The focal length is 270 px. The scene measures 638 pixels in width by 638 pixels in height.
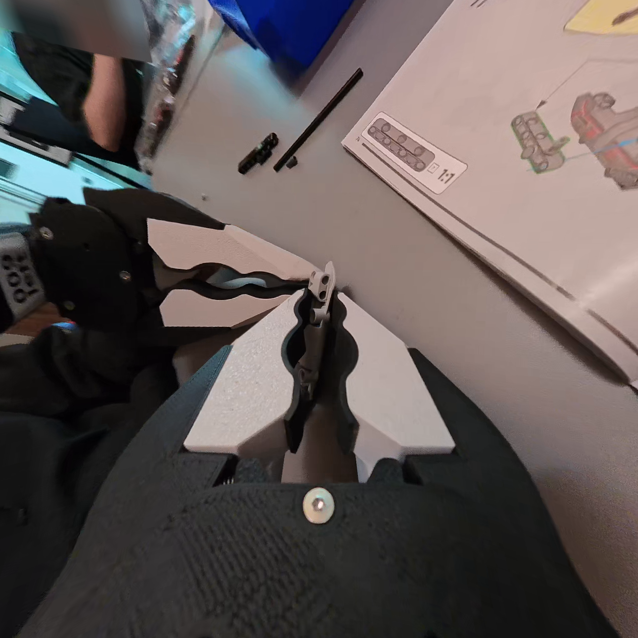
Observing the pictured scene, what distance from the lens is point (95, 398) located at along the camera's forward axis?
0.335m

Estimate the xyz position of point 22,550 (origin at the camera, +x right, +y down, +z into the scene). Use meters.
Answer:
(-0.222, 0.173, 0.201)

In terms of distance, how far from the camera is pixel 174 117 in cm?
51.9

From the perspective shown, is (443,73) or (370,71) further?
(370,71)

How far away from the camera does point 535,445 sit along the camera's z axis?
0.094 m

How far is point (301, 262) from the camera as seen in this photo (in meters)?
0.155

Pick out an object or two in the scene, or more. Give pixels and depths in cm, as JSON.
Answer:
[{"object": "long black axle", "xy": [317, 119], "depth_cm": 21.1}, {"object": "short black beam", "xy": [259, 153], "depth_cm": 25.8}]

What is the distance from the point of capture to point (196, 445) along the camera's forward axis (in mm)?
64

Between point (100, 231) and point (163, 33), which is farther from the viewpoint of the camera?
point (163, 33)

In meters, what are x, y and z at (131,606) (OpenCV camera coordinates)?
(-0.027, 0.042, 0.039)

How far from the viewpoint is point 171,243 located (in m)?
0.146

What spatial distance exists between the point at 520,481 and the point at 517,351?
0.199 feet

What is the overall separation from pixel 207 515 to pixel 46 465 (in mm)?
301

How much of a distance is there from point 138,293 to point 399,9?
0.255m

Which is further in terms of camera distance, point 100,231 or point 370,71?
point 370,71

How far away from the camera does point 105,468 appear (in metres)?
0.236

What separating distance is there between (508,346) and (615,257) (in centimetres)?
4.1

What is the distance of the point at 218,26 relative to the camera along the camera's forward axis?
45.9 centimetres
